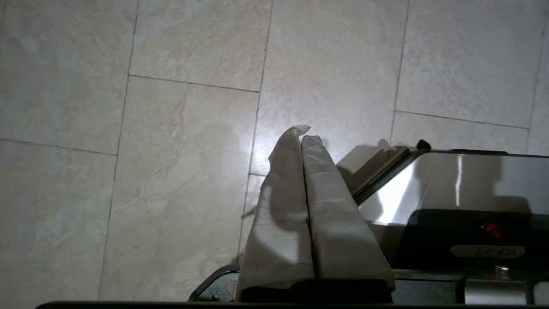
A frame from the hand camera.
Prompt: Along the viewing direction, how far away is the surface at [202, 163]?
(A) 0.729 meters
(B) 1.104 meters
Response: (A)

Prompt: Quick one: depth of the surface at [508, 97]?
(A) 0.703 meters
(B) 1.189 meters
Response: (A)

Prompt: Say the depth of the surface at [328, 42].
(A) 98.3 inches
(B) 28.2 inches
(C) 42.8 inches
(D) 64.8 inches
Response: (B)

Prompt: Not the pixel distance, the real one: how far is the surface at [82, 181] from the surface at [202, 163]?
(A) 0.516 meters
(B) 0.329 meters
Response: (B)

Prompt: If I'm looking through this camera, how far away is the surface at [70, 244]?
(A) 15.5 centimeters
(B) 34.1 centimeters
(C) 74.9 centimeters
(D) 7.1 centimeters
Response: (C)

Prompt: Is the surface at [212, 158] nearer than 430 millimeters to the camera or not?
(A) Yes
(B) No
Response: (B)

